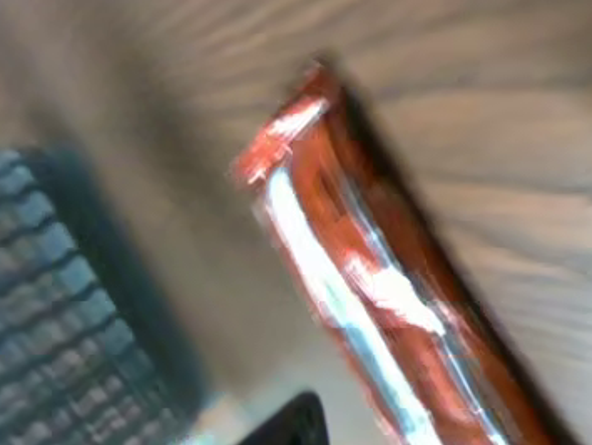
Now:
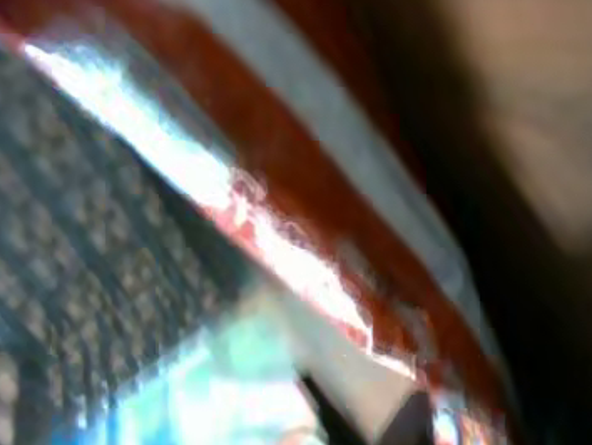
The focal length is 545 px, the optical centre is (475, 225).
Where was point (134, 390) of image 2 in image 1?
out of view
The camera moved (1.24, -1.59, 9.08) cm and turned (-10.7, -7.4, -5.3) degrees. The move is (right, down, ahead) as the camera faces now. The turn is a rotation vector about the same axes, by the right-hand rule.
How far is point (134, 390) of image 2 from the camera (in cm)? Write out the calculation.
Same point in image 1: out of view, so can't triangulate
Depth by eye ≈ 52.8 cm
